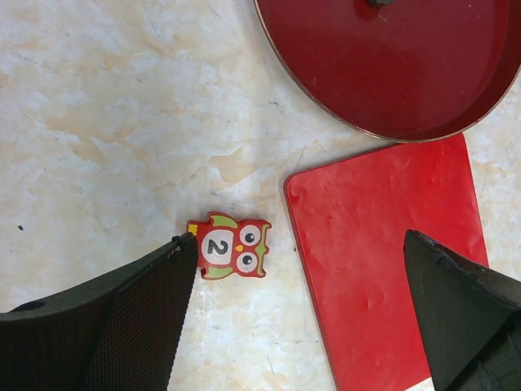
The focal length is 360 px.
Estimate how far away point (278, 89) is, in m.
0.32
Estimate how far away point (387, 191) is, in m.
0.35
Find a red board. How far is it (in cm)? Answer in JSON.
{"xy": [397, 189], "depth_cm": 35.2}
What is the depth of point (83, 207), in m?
0.28
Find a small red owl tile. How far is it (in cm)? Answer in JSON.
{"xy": [233, 249], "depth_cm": 29.4}
